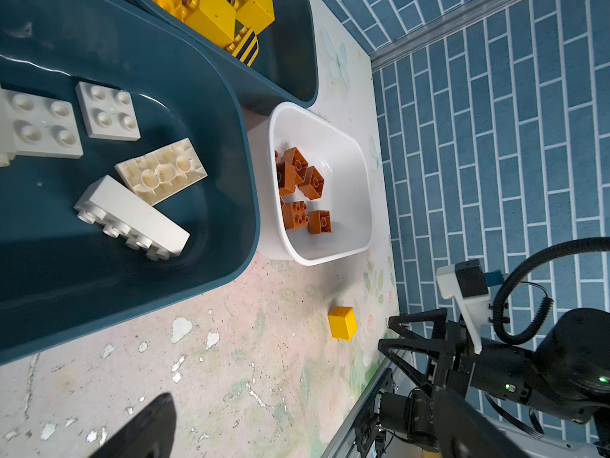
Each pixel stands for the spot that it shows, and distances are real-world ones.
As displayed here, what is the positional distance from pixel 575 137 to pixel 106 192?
2.661 feet

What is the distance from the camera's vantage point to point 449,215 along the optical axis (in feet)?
2.35

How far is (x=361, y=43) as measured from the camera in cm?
71.9

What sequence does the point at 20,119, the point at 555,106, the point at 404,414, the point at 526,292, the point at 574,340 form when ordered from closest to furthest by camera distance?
the point at 20,119
the point at 574,340
the point at 404,414
the point at 555,106
the point at 526,292

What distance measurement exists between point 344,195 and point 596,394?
0.35 meters

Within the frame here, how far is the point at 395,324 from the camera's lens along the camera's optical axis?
367 millimetres

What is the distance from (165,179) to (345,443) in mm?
471

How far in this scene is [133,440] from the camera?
66 millimetres

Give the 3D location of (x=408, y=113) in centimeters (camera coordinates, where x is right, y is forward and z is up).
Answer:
(28.5, 75.7, 29.6)

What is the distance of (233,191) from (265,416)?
24.3cm

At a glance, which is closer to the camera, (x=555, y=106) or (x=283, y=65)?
(x=283, y=65)

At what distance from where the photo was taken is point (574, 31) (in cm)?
56.3

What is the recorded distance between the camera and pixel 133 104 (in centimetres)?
21.8

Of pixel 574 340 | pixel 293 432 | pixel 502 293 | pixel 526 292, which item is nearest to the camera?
pixel 574 340

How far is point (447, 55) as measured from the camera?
69.2 cm

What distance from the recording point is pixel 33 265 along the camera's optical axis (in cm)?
15.8

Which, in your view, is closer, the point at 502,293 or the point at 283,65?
the point at 502,293

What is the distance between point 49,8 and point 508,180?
0.79 m

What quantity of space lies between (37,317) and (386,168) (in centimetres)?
79.8

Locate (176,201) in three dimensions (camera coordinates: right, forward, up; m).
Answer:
(-0.115, 0.238, 0.022)

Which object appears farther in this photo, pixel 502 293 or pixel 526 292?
pixel 526 292

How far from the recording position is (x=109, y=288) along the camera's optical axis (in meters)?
0.18

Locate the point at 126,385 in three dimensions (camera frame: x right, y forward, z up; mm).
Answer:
(-134, 191, -110)
